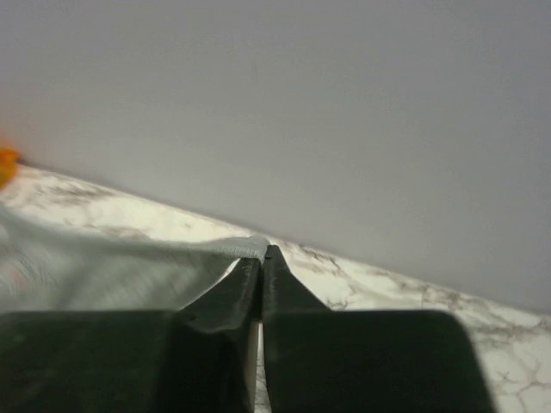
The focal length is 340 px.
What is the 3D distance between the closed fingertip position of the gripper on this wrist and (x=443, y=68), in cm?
24.5

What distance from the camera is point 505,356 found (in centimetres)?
50.9

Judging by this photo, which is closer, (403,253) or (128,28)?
(128,28)

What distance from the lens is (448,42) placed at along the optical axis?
0.878ft

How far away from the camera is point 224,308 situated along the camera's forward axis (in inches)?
3.19

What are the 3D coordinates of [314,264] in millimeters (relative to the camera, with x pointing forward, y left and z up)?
(590, -64, -98)

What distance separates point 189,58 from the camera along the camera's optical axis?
0.364 m

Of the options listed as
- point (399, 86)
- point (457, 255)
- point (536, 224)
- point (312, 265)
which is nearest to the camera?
point (399, 86)

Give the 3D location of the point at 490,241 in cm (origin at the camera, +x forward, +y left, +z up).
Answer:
(44.4, -28.2, -4.4)

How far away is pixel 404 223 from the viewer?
47.0 cm

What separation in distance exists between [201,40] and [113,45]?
119 mm

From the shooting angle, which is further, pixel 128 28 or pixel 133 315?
pixel 128 28

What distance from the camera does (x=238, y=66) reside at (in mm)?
352

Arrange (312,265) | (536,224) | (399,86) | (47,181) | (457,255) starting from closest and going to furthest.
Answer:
(399,86), (536,224), (457,255), (312,265), (47,181)

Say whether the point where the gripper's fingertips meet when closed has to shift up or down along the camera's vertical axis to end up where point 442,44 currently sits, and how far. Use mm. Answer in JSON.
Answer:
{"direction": "up", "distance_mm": 152}

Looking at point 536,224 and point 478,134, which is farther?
point 536,224

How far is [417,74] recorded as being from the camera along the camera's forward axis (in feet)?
0.976

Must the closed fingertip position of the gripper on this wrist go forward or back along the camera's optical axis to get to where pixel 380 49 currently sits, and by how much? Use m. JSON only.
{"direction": "forward", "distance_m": 0.141}

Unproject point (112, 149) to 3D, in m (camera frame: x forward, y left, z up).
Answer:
(0.561, 0.276, 0.099)

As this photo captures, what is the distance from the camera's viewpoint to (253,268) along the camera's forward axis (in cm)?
11.2

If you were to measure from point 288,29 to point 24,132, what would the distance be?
564 mm

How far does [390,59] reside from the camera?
0.965 feet

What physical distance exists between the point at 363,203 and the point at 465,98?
196mm

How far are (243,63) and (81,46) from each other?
0.689 ft

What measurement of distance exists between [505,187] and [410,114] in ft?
0.461

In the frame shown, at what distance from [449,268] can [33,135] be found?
75.4 centimetres

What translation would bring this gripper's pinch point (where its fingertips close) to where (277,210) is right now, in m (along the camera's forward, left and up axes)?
(0.401, -0.006, 0.016)
